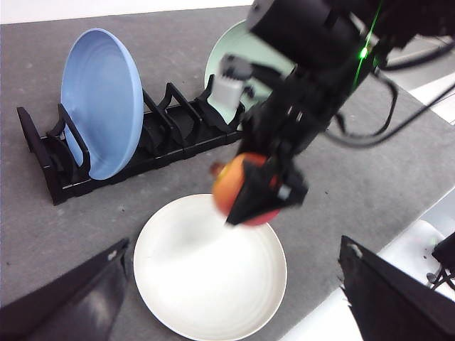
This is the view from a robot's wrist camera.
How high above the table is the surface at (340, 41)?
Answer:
about 0.314 m
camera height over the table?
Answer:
about 0.423 m
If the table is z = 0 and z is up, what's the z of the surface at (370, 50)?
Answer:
about 0.310 m
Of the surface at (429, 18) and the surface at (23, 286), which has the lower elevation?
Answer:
the surface at (23, 286)
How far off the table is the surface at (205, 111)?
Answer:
about 0.021 m
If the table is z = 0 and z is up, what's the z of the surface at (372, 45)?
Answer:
about 0.314 m
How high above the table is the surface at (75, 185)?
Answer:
about 0.021 m
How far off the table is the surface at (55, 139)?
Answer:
about 0.027 m
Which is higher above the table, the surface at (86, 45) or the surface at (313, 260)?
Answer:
the surface at (86, 45)
